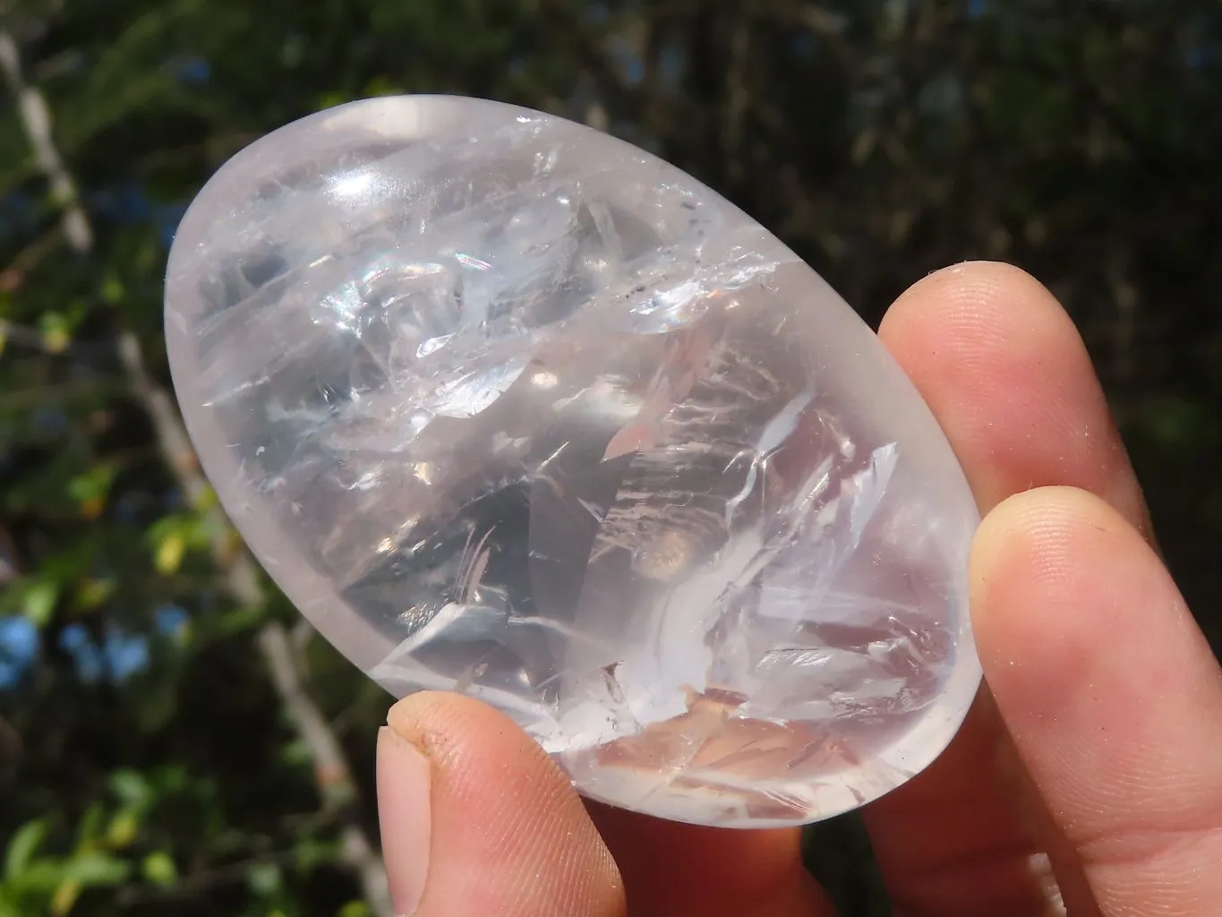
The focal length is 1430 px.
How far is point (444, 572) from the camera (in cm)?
10.1
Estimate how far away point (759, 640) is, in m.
0.101
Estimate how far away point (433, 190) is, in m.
0.104
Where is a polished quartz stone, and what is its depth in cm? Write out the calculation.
Pixel: (576, 458)
Opposite edges: (209, 183), (948, 732)
Span in pixels = √((948 − 209)² + (732 − 183)²) = 921 px
Actual span ≈ 6.6 cm
Distance from the camera = focal length × actual span / span in pixels = 1430 × 6.6 / 921 = 10.2 cm
